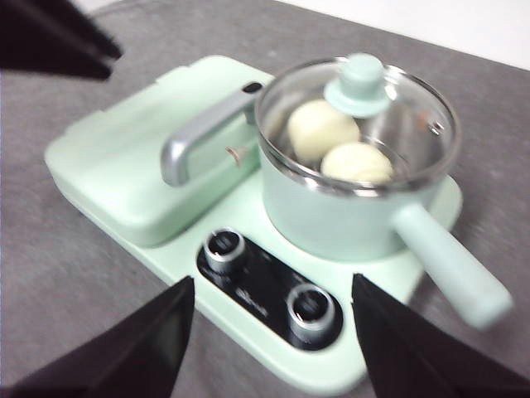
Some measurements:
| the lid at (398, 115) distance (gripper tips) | 0.259 metres |
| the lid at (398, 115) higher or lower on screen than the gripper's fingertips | higher |
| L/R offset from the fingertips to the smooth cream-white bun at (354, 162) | right by 0.065 metres |
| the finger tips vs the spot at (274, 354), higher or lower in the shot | higher |
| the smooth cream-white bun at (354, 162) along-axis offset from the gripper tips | 0.182 metres |
